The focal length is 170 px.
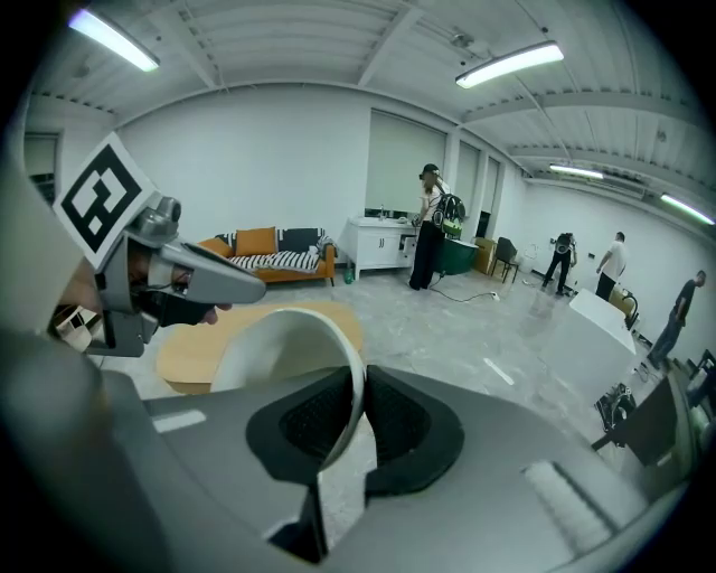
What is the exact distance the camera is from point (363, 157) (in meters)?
2.022

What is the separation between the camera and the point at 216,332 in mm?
631

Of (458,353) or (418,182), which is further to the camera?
(418,182)

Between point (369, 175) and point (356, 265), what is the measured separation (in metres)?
1.396

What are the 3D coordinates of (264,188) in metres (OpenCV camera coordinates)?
(-1.256, -1.239, 1.847)

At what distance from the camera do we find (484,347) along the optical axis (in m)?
1.206

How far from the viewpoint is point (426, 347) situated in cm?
123.7

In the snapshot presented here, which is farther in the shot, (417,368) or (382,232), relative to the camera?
(382,232)

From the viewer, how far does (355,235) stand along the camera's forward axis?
7.044ft

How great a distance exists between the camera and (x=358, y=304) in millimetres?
1745

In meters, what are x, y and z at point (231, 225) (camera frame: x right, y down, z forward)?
(-1.775, -0.794, 1.897)

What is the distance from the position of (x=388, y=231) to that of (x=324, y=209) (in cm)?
93.3

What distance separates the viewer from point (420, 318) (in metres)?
1.582

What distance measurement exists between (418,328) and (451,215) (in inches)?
46.34

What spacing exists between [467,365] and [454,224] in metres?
1.321

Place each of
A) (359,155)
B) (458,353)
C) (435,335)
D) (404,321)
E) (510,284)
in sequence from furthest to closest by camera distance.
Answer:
(510,284), (359,155), (404,321), (435,335), (458,353)

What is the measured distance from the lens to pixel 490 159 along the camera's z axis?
8.501 ft

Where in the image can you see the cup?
(285, 348)
